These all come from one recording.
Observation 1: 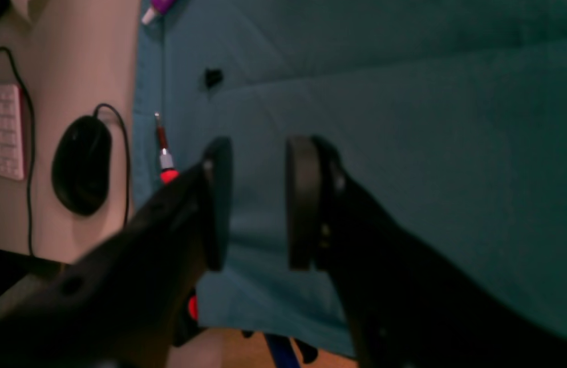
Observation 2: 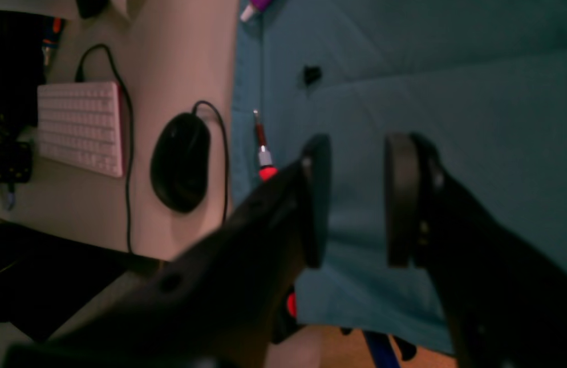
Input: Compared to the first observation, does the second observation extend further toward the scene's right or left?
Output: left
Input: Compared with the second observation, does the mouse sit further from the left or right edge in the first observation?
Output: right
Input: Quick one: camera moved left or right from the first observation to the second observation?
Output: left
